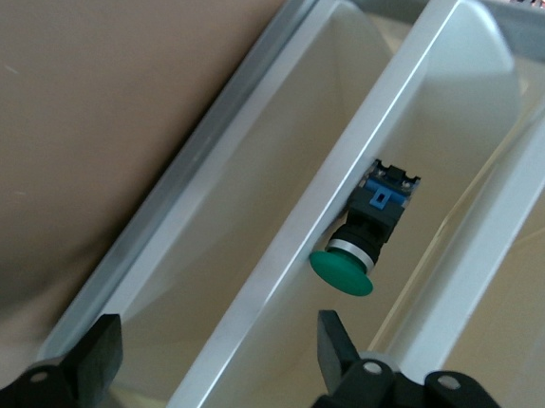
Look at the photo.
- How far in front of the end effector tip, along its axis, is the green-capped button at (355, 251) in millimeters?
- 7 mm
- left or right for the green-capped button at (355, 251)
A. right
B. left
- A
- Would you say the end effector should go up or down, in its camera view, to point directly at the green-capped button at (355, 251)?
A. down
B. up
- B
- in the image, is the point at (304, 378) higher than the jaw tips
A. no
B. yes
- A
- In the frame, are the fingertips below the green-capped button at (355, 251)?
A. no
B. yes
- B
